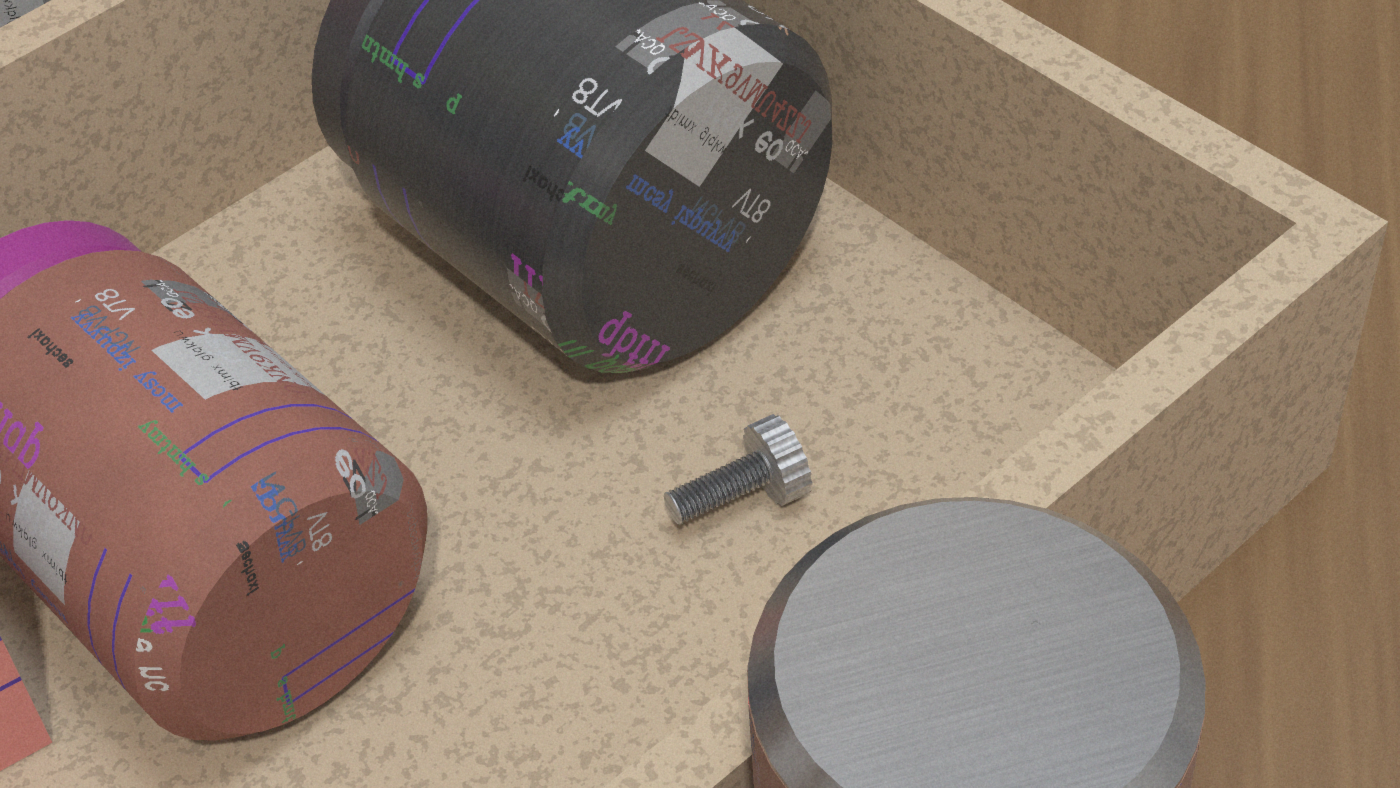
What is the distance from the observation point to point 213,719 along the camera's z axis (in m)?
0.437

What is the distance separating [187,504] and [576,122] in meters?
0.114

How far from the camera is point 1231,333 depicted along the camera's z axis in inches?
16.75

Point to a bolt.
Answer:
(760, 467)

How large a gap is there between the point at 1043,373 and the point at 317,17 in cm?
20.0

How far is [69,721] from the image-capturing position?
46.8cm

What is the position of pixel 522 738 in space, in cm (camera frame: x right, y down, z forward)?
(-3.6, 7.1, 45.9)

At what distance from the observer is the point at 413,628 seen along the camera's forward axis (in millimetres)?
479

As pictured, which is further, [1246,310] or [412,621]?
[412,621]

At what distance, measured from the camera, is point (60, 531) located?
1.413 feet

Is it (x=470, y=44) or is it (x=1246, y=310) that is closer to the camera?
(x=1246, y=310)

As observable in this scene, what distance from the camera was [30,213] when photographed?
52.7cm

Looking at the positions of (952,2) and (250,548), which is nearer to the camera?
(250,548)

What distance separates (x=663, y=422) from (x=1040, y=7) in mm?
179

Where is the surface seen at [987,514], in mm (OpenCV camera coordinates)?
(44, 18, 340)

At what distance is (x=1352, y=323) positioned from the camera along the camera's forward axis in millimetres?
460

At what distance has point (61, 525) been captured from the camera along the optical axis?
0.431 meters
